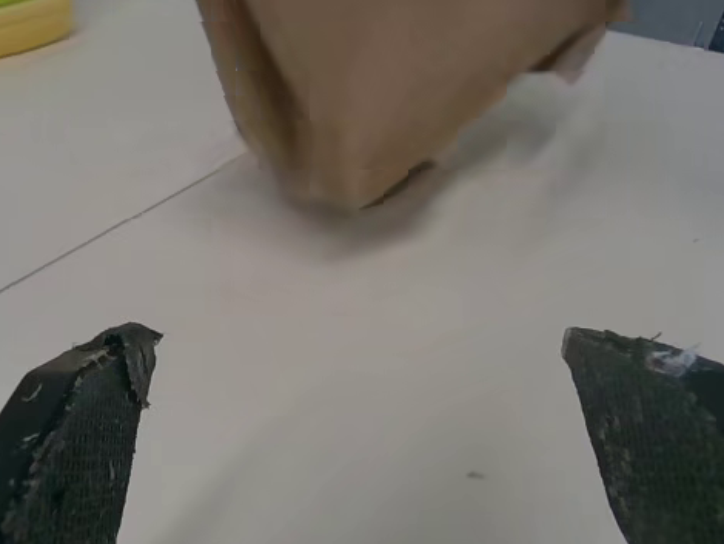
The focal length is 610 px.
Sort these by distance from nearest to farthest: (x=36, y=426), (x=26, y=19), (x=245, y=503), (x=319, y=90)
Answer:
(x=36, y=426)
(x=245, y=503)
(x=319, y=90)
(x=26, y=19)

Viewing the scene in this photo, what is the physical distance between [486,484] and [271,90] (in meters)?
0.170

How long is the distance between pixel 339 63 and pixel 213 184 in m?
0.137

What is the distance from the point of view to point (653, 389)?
3.16 inches

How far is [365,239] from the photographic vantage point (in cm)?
31.6

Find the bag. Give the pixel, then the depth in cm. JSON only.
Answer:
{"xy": [404, 47], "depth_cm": 26.1}

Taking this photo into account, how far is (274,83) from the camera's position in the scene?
249 mm

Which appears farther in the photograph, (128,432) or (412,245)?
(412,245)

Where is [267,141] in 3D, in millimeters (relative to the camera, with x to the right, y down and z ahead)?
(-41, -56, 262)

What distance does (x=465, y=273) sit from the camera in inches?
11.78

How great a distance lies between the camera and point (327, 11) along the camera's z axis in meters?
0.238

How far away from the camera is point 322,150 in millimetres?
260

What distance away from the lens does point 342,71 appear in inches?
9.74

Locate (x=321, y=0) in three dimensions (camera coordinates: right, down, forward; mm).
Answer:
(-16, -103, 235)

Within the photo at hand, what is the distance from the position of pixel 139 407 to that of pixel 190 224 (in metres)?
0.239

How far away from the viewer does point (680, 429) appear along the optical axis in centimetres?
7.5

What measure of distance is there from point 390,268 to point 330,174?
2.33 inches

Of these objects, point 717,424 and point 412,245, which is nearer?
point 717,424
